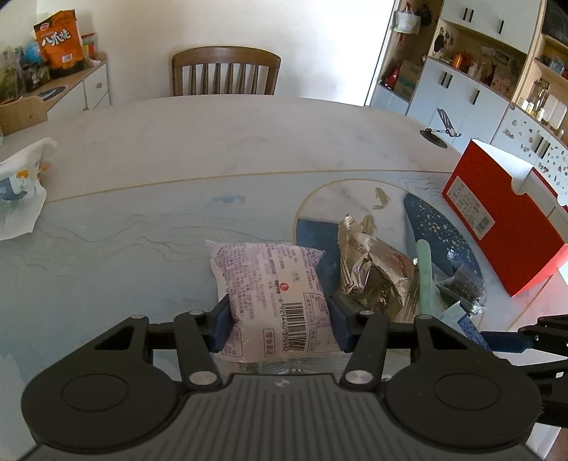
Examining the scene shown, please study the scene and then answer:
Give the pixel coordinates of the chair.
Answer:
[225, 73]

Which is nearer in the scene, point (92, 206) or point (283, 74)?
point (92, 206)

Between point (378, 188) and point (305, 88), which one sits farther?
point (305, 88)

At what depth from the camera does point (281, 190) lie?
308mm

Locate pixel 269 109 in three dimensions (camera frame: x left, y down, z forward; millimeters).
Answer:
(23, -249, 478)

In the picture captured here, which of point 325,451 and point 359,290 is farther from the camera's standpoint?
point 359,290

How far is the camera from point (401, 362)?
0.18 meters

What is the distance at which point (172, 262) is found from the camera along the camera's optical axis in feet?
0.71

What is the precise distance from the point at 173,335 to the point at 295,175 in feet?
0.91

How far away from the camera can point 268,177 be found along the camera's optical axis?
0.32 m

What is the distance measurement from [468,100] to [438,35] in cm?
79.2

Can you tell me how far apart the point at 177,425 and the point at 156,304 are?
166 mm

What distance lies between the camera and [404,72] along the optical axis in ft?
7.30

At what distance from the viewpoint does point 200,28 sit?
809 millimetres

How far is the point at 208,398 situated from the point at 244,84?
123.6cm

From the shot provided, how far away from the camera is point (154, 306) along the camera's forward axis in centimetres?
18.6

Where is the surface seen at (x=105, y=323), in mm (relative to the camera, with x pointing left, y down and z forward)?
(137, 67, 166)

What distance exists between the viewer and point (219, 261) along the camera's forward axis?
0.15 meters
